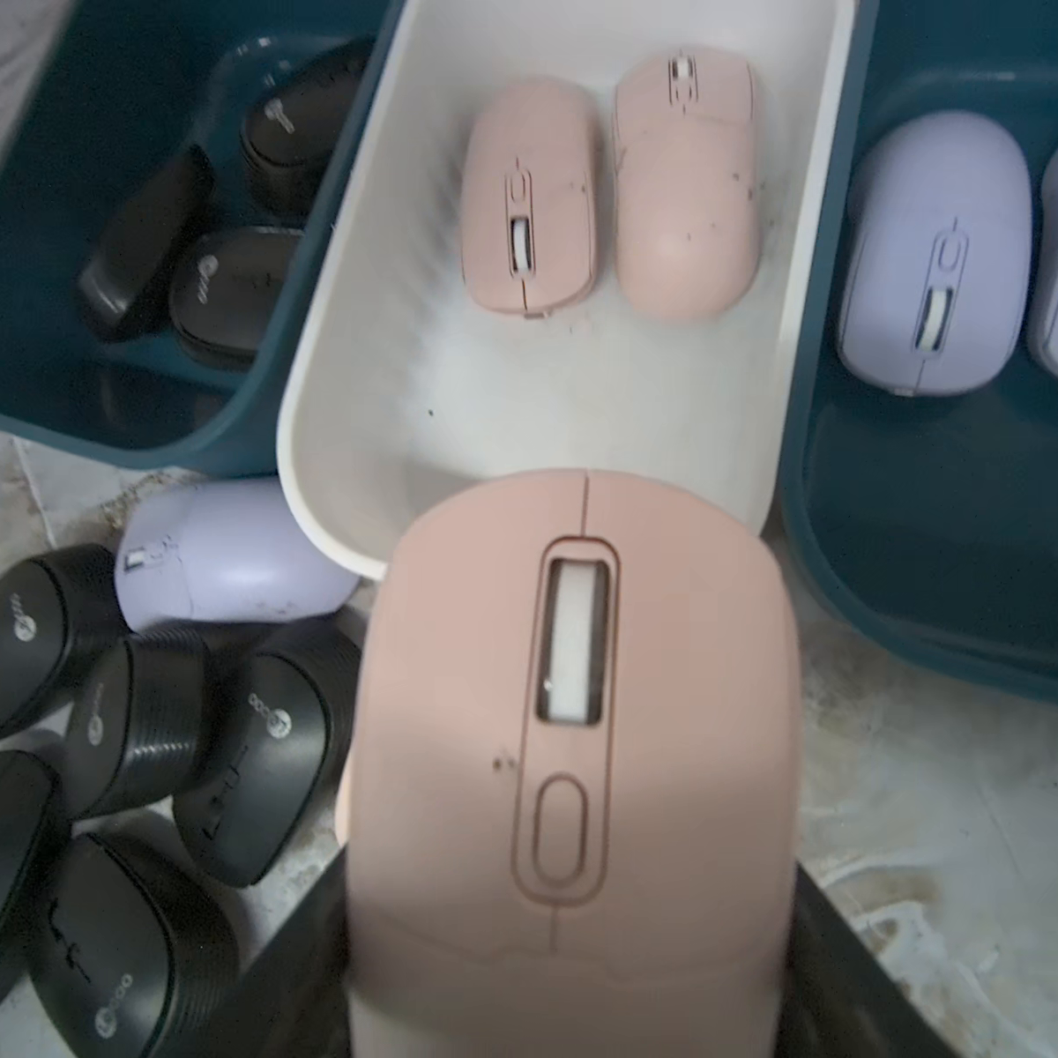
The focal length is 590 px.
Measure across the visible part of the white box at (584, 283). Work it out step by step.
Actual size: about 16.0 cm
Edges: (333, 240), (801, 321)
Size in the image = sqrt((801 - 333)^2 + (321 - 240)^2) = 475 px
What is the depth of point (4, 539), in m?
0.295
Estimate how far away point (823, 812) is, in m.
0.206
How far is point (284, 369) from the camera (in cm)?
21.2
